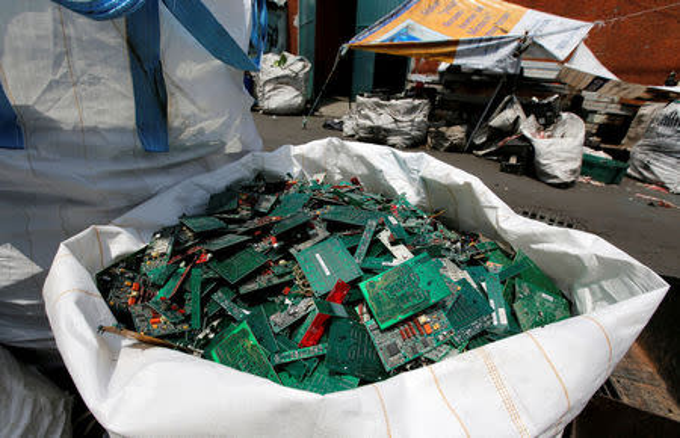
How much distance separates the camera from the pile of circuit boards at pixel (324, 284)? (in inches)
Somewhere near 27 in.
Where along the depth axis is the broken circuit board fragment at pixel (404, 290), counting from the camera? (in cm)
It's roughly 66 cm from the lens.
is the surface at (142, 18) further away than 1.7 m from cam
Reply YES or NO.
NO
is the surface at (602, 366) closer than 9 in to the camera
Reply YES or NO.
NO
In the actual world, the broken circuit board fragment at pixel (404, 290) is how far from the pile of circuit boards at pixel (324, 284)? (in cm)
I'd say 15 cm.
